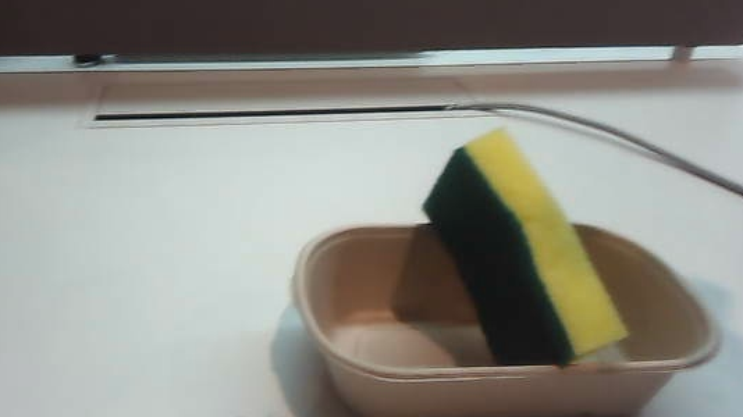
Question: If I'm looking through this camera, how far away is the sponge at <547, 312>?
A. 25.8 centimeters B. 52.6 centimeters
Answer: A.

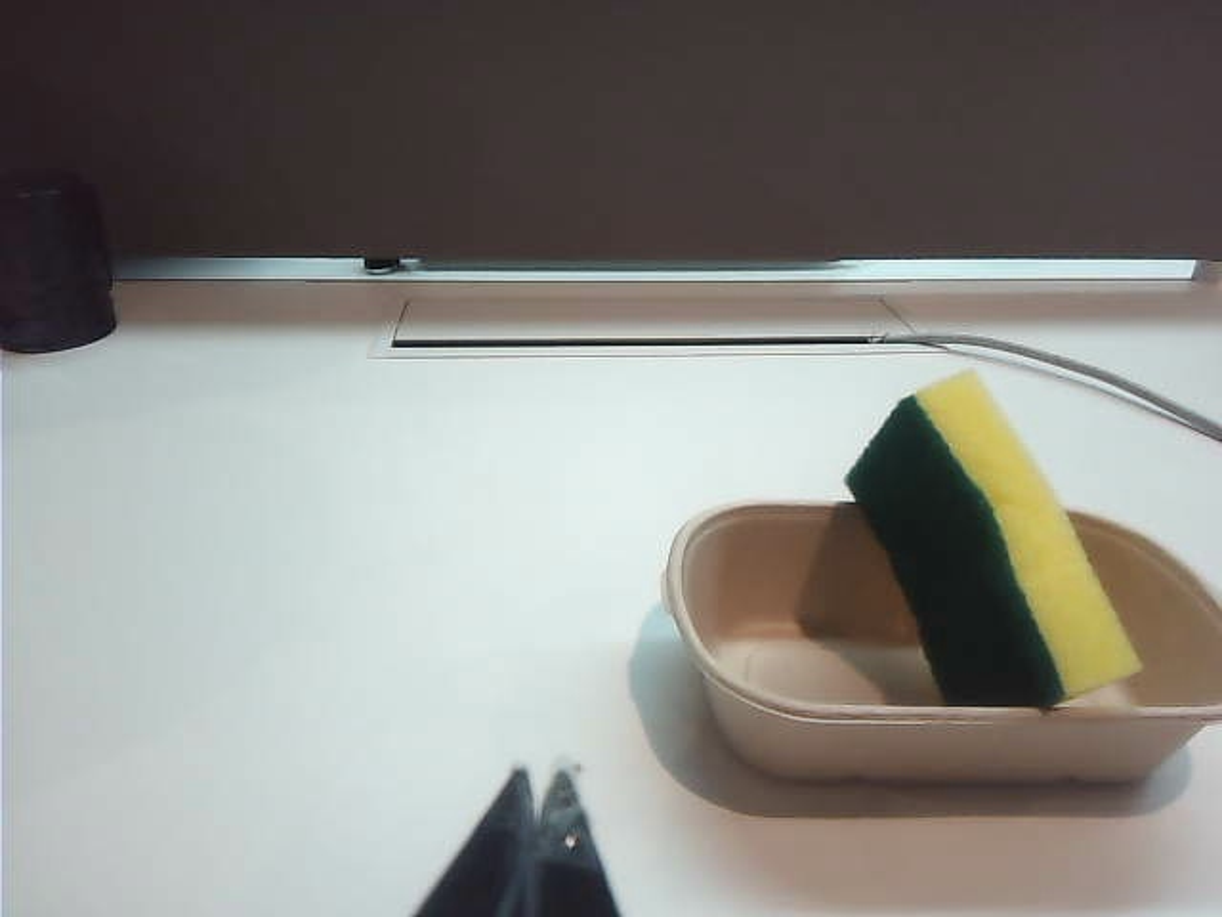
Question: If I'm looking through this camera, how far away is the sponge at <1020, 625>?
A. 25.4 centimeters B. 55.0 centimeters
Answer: A.

